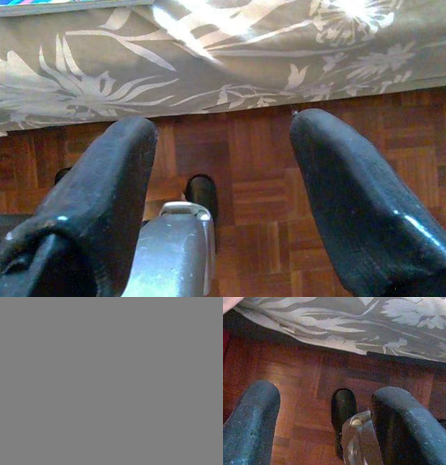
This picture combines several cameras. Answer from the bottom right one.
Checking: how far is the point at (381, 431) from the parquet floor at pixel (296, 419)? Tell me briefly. Roughly 59.3 cm.
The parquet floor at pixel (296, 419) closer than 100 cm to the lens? yes
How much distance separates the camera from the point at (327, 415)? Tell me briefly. Roughly 67.8 cm.
